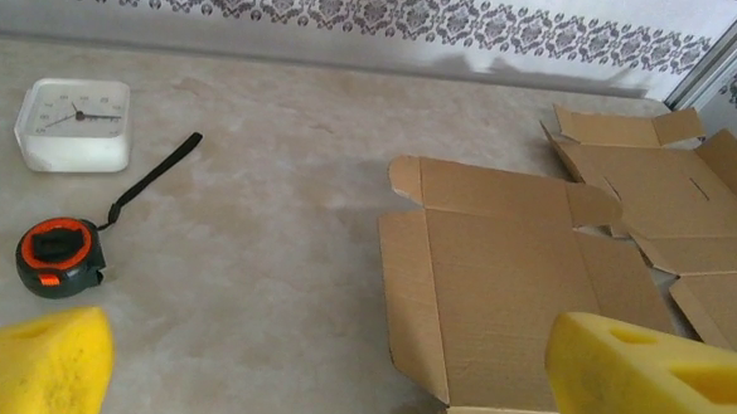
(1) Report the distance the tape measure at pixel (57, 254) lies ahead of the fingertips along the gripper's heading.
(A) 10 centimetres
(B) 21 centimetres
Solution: (B)
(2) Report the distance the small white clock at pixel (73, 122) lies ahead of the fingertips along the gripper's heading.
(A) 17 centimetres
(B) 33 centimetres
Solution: (B)
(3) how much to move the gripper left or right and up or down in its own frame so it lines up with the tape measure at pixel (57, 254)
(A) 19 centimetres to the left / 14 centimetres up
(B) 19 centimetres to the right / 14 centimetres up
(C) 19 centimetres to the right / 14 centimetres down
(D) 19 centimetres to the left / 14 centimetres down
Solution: (D)
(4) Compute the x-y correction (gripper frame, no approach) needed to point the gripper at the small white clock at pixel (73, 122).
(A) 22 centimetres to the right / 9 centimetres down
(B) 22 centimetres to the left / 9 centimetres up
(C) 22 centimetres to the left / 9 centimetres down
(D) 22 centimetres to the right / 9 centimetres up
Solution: (C)
